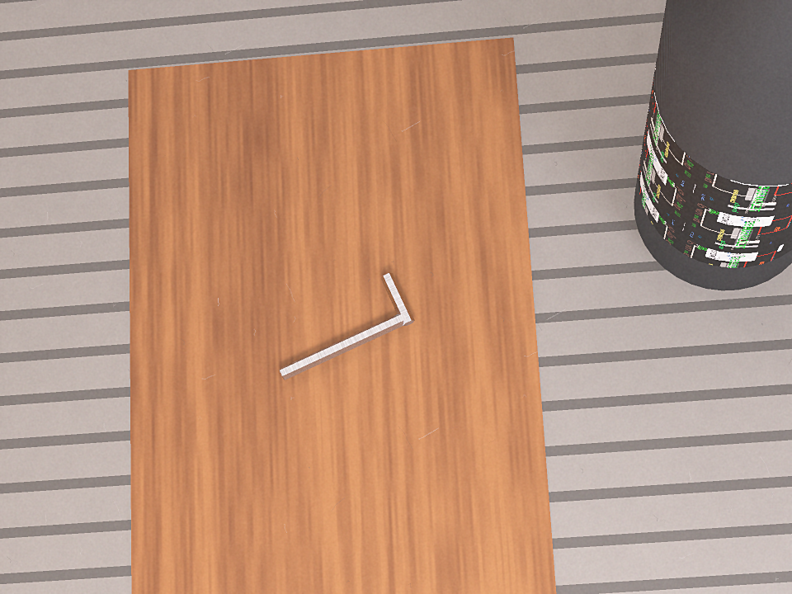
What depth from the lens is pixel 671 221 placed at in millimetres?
720

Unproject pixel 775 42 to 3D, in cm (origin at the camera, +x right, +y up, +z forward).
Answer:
(12.8, 8.6, 53.8)

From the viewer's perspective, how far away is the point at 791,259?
76.9 cm

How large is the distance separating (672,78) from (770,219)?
0.10 metres

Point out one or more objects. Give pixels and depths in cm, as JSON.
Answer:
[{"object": "hex key", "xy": [360, 337], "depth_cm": 78.4}]

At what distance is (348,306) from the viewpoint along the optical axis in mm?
795

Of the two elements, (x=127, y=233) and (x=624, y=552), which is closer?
(x=624, y=552)

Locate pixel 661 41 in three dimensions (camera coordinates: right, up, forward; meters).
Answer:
(0.101, 0.097, 0.609)

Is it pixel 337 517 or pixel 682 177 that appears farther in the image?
pixel 337 517

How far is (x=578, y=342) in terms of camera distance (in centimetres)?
78.0

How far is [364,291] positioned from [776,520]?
0.23 metres

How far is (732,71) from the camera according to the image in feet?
1.82

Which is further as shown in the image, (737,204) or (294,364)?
(294,364)

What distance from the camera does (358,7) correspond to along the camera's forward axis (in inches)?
33.01

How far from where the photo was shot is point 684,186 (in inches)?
26.37

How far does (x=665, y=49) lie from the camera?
596 mm

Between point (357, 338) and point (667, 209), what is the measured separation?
0.17m

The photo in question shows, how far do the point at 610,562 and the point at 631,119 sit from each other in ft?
0.73
